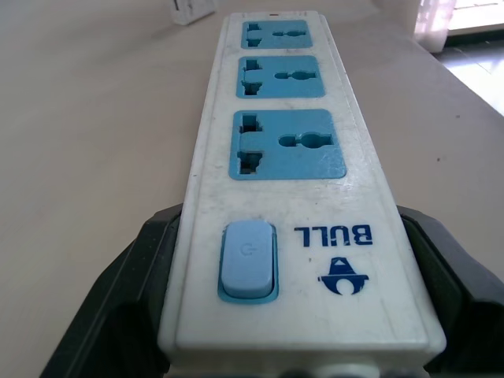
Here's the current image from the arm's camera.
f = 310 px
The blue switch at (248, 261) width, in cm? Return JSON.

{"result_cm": 1.2}

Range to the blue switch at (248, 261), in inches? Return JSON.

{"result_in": 2.5}

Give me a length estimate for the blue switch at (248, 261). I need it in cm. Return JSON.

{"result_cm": 1.8}

